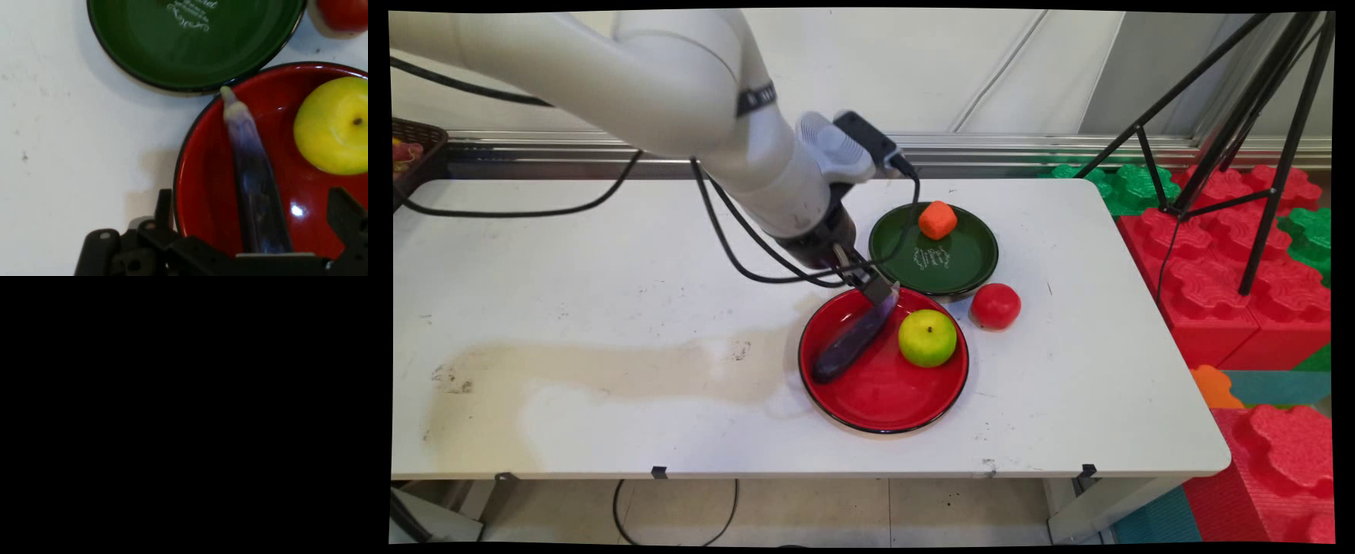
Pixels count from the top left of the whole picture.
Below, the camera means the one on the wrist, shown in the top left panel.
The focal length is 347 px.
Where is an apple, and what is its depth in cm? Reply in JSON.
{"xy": [333, 132], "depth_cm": 28.5}
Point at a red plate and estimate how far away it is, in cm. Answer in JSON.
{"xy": [201, 190], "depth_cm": 34.0}
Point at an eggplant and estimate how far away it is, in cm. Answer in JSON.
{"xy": [253, 173], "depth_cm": 30.5}
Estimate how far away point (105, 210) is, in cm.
36.2
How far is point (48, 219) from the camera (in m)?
0.368
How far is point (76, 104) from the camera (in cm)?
38.4
